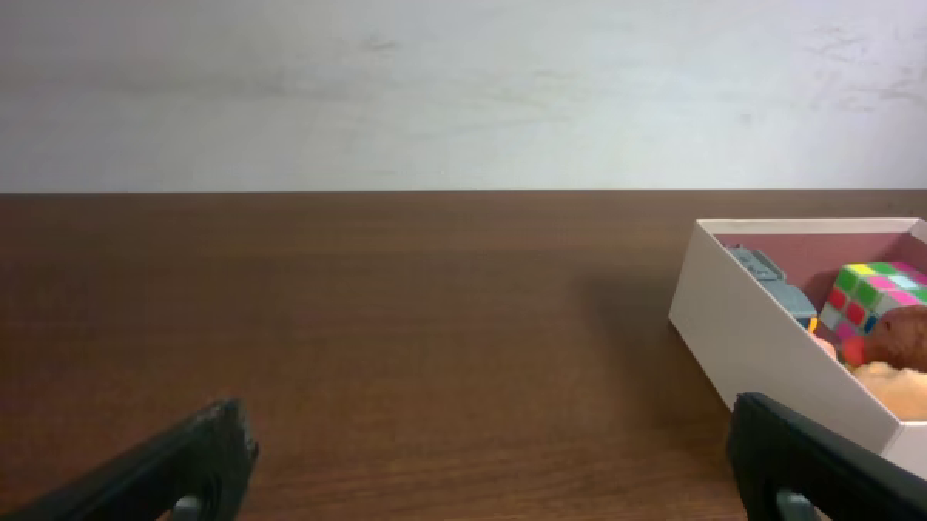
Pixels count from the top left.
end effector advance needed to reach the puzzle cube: 249 mm
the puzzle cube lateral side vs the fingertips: right
